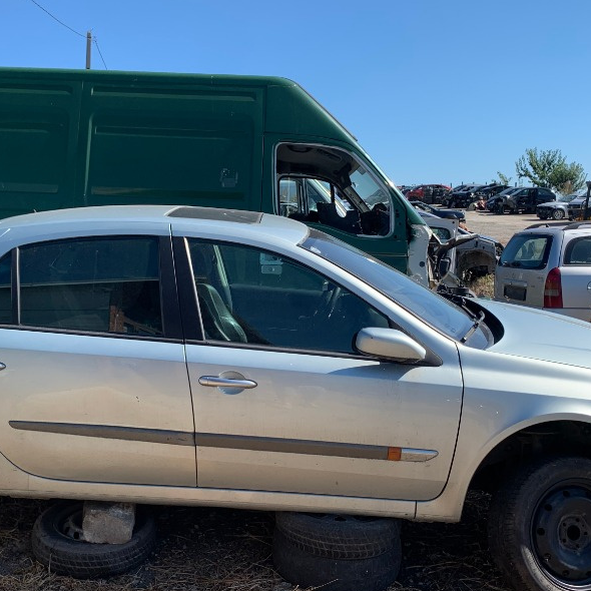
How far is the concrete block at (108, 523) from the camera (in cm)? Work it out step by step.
Opposite edges: (82, 523), (135, 523)
Actual size ≈ 24.7 cm
Size in pixels = 135 - 82 = 53 px
Focal length ≈ 750 px
Distance from the camera = focal length × actual size / size in pixels = 750 × 24.7 / 53 = 349.5 cm
